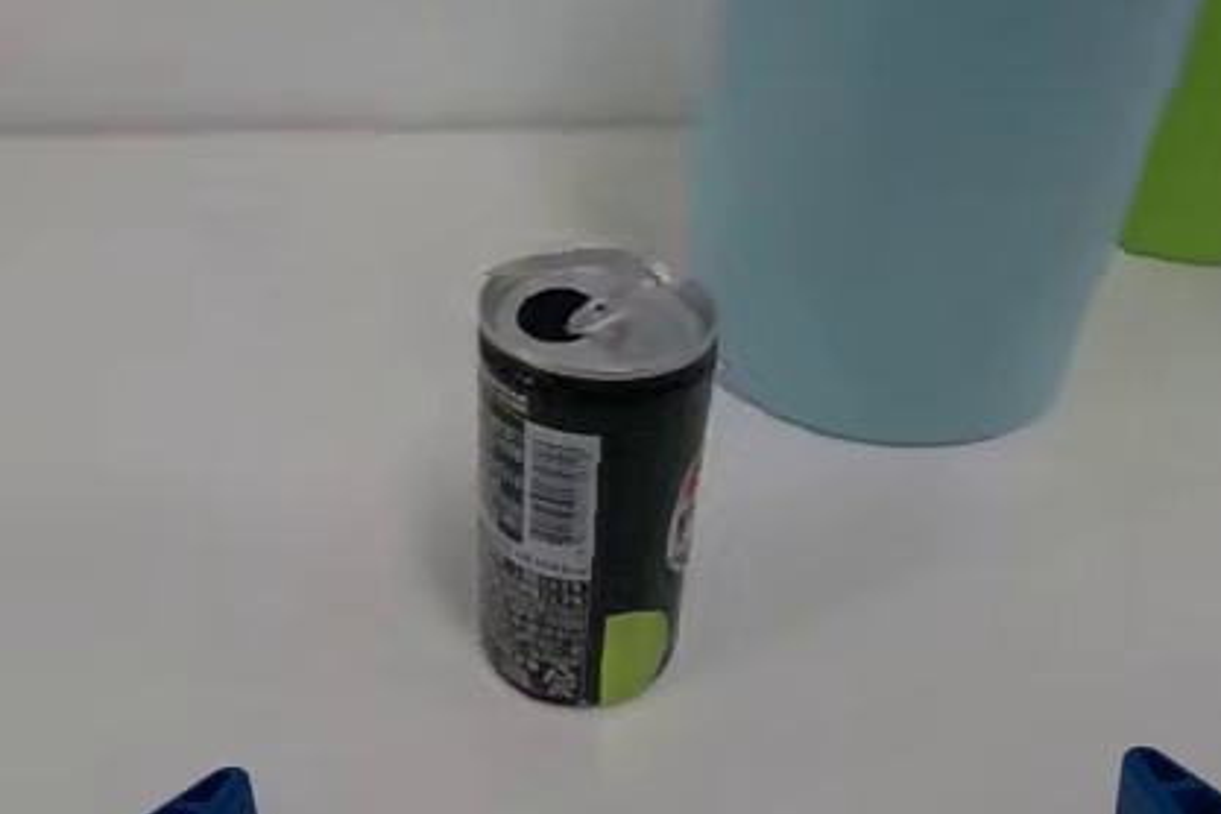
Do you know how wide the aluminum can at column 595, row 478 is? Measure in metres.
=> 0.051 metres
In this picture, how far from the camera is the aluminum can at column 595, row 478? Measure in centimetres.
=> 24.7 centimetres
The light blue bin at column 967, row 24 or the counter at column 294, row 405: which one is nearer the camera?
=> The light blue bin
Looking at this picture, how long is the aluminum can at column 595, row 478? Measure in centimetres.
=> 11.3 centimetres
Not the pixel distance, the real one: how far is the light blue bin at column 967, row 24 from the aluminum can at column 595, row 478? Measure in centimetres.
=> 17.0 centimetres
